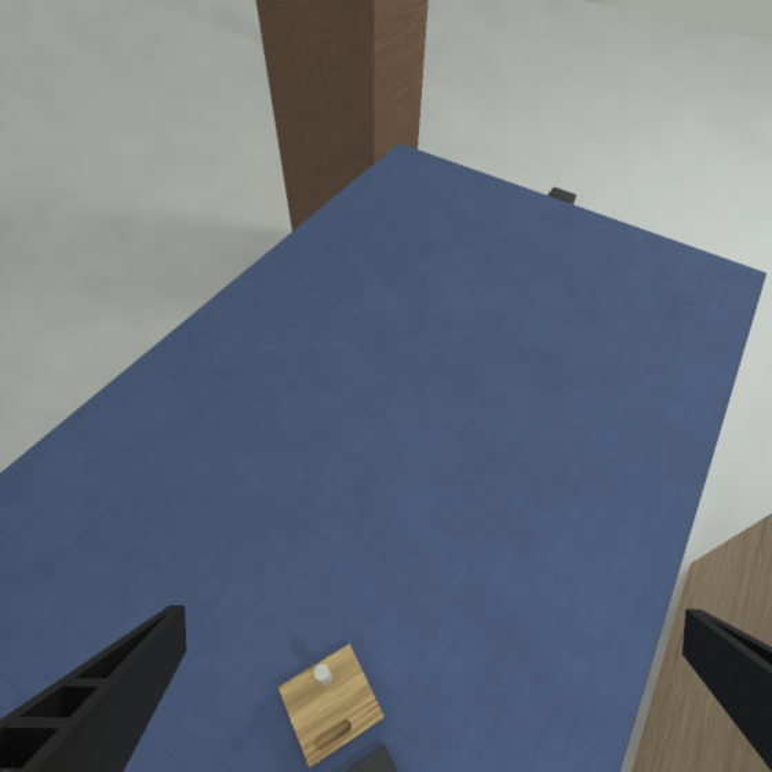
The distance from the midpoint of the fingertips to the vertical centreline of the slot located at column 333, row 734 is 4.4 cm.
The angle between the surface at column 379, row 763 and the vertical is 90 deg.
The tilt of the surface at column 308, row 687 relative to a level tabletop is 0 deg.
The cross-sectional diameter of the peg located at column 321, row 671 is 1.1 cm.
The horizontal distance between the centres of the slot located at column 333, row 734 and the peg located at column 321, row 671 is 3.9 cm.
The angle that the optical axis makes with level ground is 54 deg.
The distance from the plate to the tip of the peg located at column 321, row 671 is 3.5 cm.
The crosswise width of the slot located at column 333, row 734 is 0.9 cm.
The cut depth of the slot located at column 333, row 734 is 0.7 cm.
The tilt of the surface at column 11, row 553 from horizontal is 0 deg.
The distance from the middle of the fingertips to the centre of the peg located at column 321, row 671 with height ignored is 6.1 cm.
